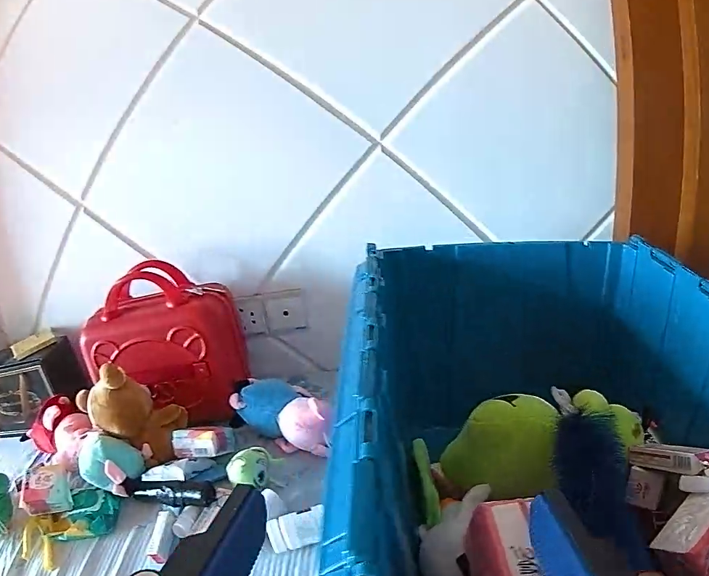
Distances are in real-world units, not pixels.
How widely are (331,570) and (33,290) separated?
99.2cm

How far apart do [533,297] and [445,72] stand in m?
0.416

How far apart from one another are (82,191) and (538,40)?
35.05 inches

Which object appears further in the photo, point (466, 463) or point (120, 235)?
point (120, 235)

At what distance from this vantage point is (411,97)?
72.1 centimetres

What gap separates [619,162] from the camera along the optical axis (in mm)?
678

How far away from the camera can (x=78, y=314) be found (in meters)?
0.848

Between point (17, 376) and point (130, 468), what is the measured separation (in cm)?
40.5

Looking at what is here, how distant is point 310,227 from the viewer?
0.801 metres

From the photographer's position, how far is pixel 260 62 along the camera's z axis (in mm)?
697

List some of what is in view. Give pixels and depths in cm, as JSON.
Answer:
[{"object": "red toy suitcase", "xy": [163, 344], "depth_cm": 68.1}, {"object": "blue plastic folding crate", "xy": [671, 348], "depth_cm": 44.3}, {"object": "brown teddy bear", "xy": [118, 400], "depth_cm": 59.2}, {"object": "blue-and-pink plush", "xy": [279, 408], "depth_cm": 66.5}]

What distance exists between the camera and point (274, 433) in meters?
0.669

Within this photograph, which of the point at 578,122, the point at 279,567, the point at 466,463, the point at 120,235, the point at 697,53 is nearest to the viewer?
the point at 466,463

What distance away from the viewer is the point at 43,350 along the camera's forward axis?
758mm

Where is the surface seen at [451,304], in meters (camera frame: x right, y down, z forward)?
(0.133, 0.021, 0.611)

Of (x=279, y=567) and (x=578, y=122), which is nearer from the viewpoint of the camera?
(x=279, y=567)

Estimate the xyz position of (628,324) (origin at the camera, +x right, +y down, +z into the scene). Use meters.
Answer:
(0.390, 0.037, 0.552)

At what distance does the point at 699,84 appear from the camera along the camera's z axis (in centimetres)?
53.4
